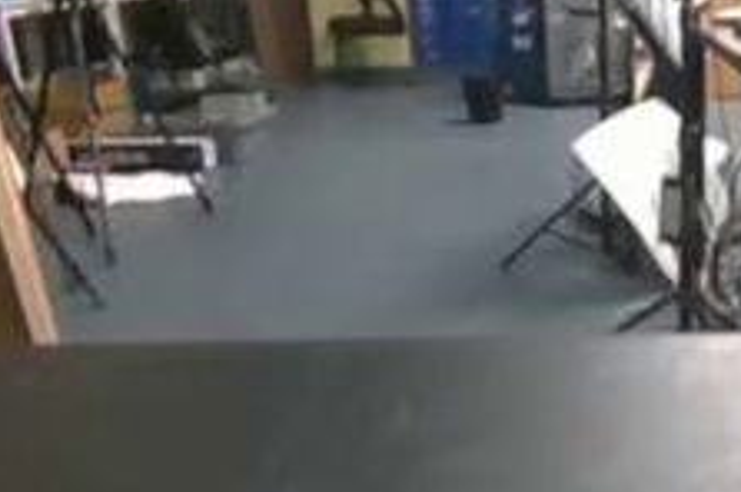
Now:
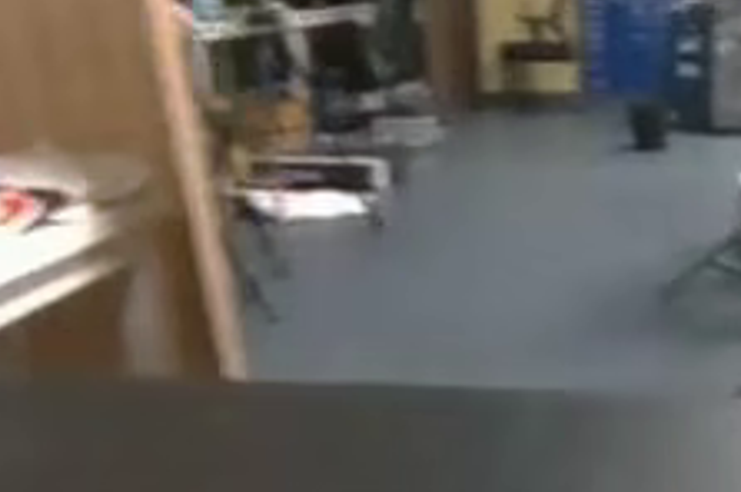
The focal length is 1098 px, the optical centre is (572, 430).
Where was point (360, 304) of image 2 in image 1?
[193, 286]
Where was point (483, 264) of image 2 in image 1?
[320, 241]
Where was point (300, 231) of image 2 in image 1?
[127, 214]
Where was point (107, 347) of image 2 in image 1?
out of view
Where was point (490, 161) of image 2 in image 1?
[323, 137]
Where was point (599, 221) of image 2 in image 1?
[437, 194]
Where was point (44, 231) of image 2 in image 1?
out of view
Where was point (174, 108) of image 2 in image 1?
out of view
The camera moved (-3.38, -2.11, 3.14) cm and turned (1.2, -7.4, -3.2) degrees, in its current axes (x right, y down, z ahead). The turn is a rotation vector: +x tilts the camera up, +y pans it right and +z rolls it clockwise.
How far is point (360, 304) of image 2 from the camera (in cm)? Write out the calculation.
Same point in image 1: (193, 286)
Lens distortion: small
Corrected for the turn = (193, 286) rotated by (-1.2, 7.4, 3.2) degrees = (354, 298)
Disparity in x = 354 − 360 = -6 px, too small to triangulate
Depth ≈ 355.1 cm
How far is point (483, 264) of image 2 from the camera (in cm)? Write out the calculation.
Same point in image 1: (320, 241)
Lens distortion: small
Corrected for the turn = (320, 241) rotated by (-1.2, 7.4, 3.2) degrees = (476, 259)
Disparity in x = 476 − 483 = -7 px, too small to triangulate
Depth ≈ 390.2 cm
